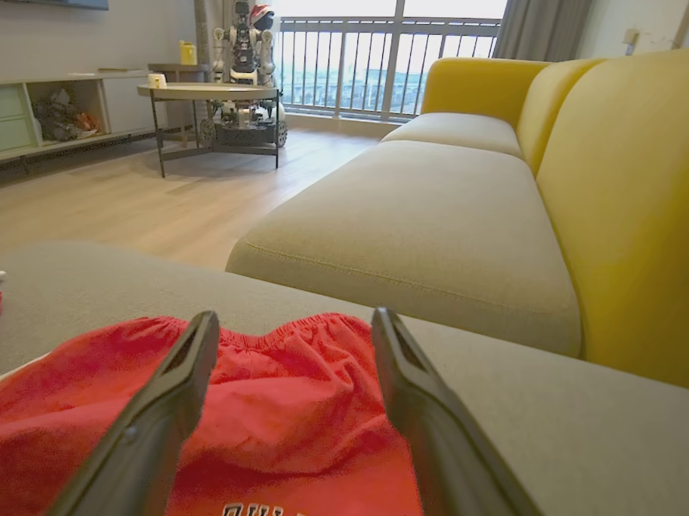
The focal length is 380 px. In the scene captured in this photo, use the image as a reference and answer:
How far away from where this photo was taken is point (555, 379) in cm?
35.4

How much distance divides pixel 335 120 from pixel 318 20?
914mm

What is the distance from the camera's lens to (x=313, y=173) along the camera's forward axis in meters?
2.43

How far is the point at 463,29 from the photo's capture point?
3.46 metres

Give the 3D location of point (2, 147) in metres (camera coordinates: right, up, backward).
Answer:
(-1.710, 0.567, -1.720)

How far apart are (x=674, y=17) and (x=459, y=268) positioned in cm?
155.0

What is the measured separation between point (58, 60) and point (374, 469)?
3.04 meters

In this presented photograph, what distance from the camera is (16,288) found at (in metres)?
0.38

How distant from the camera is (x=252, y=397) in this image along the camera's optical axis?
212 millimetres

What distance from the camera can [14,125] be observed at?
1756 mm

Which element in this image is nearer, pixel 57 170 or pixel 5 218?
pixel 5 218

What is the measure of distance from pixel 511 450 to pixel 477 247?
428 millimetres

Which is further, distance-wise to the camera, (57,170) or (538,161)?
(57,170)

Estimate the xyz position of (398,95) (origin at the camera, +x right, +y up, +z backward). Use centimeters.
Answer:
(49.0, 151.4, -382.3)

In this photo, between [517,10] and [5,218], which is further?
[517,10]

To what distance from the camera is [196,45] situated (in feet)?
10.48

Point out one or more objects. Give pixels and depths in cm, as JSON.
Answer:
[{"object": "shorts", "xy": [288, 412], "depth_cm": 20.9}]

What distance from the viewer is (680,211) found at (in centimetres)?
47.4
